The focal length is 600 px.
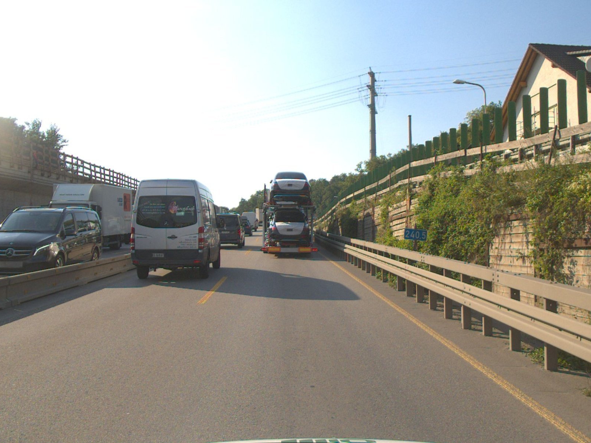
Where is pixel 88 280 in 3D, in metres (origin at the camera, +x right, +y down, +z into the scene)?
(-5.19, 1.41, 14.96)

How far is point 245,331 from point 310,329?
94 centimetres

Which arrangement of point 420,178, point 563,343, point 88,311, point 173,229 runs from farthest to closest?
1. point 420,178
2. point 173,229
3. point 88,311
4. point 563,343

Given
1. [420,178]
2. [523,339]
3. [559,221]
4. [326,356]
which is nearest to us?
[326,356]

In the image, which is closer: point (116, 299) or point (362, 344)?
point (362, 344)

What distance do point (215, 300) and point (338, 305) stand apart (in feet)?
8.14

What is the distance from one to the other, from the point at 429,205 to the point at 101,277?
8.99m

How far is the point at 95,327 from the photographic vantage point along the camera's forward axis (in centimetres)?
874

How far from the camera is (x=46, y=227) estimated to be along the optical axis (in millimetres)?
17452

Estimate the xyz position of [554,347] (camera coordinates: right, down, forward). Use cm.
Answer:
(278, 129, 638)

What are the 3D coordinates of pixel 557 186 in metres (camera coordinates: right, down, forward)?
(4.02, -0.51, 9.13)

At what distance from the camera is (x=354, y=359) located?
263 inches

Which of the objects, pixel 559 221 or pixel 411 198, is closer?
pixel 559 221

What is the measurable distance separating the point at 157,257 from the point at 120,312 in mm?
4761

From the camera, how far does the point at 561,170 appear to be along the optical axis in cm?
926

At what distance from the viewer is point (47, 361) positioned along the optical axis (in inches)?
258

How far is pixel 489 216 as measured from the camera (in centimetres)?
1093

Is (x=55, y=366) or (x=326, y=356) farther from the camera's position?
(x=326, y=356)

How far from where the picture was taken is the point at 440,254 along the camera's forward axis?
12.0m

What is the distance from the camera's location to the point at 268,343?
761 centimetres

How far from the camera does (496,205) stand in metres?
11.0

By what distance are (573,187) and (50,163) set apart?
36.8m

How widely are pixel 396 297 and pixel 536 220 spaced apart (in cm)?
336
